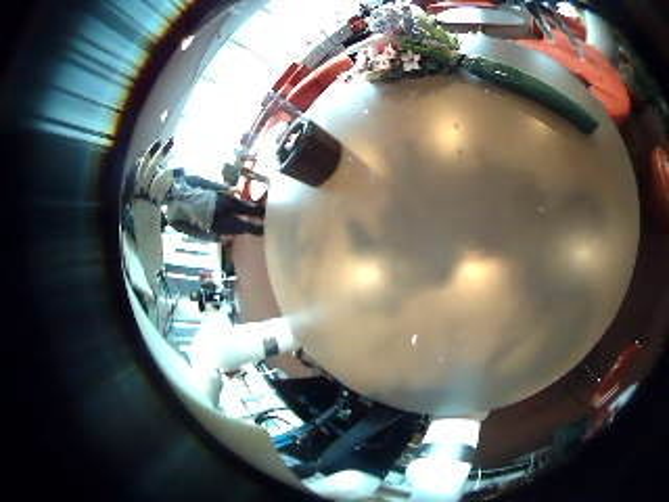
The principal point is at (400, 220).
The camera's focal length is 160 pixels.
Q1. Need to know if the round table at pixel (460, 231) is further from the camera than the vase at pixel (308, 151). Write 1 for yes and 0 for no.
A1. 0

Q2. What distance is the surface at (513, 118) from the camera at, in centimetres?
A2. 17.1 centimetres.

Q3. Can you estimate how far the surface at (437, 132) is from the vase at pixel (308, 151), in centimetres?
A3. 21.6 centimetres.

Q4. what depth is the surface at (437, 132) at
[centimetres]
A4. 21.8 centimetres.

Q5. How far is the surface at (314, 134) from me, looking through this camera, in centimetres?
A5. 23.2 centimetres.

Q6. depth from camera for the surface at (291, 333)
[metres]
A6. 0.285 metres.

